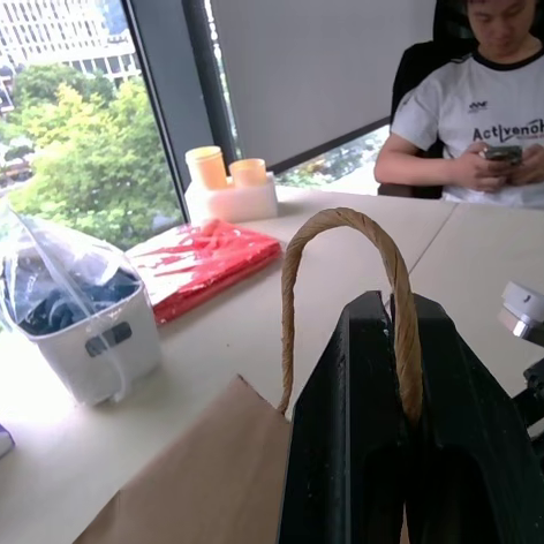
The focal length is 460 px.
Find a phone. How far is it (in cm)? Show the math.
Position in the image: (510, 155)
Opposite edges: (484, 156), (521, 156)
Apparent size = 521 − 484 = 37 px
Actual size ≈ 7.2 cm
Distance from the camera = focal length × actual size / apparent size = 460 × 7.2 / 37 = 89.5 cm
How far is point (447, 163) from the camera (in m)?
1.018
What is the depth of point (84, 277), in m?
0.405
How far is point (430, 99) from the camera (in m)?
1.099
